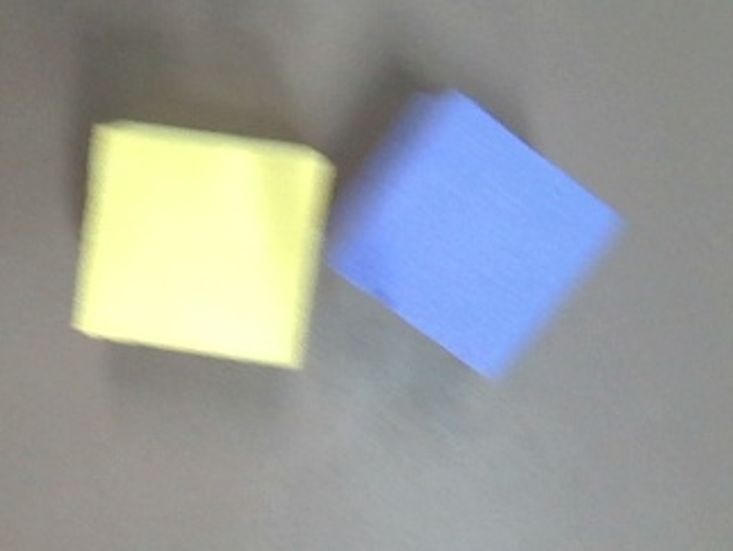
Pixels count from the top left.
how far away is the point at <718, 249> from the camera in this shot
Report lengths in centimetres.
32.6cm.
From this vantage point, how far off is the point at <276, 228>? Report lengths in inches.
9.6in.
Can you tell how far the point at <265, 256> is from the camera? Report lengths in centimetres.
24.5cm.
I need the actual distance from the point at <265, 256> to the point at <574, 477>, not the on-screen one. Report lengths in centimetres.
16.1cm.
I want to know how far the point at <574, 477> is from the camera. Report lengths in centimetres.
33.7cm.
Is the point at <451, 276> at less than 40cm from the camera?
Yes.
